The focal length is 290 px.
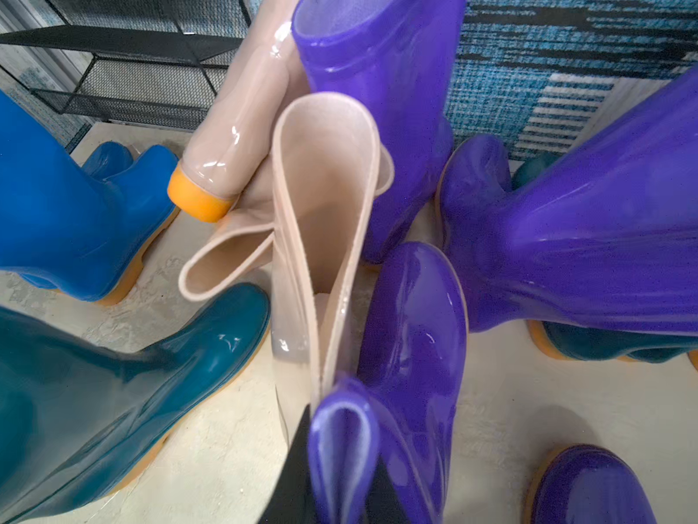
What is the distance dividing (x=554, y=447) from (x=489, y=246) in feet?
0.675

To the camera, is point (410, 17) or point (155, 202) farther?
point (155, 202)

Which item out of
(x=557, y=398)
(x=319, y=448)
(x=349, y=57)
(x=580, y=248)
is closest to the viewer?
(x=319, y=448)

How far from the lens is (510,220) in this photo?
22.5 cm

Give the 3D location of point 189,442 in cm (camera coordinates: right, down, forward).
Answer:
(-17.4, 18.4, 31.3)

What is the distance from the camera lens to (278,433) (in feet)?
1.024

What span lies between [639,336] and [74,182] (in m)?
0.541

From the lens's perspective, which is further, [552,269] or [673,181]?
[552,269]

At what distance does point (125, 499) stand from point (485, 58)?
614mm

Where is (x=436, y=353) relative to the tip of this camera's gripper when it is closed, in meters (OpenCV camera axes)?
(0.077, 0.021, 0.155)

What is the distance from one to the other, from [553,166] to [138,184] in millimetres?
479

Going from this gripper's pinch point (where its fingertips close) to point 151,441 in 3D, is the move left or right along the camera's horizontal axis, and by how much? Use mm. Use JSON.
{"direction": "left", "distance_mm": 173}

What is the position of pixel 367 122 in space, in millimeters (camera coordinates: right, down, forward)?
(7, -51, 116)

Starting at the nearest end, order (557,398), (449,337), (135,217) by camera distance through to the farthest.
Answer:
(449,337)
(557,398)
(135,217)

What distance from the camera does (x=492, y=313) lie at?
0.884 feet

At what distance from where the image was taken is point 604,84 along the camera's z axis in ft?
1.186

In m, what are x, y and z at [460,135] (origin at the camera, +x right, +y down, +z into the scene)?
(0.169, -0.180, 0.457)

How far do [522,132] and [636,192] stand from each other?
1.012ft

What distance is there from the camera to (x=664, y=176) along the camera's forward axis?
162 millimetres

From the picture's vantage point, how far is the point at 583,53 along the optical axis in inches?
13.43

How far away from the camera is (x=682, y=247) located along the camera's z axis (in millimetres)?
151

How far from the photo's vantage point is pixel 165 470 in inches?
11.95

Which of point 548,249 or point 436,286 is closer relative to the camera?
point 548,249

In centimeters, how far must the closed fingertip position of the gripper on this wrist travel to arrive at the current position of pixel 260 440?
26.5

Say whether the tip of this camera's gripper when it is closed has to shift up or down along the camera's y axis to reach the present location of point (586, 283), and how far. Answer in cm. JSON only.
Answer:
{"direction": "up", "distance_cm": 3.8}

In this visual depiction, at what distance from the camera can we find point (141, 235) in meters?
0.393

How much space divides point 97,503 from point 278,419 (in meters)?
0.201
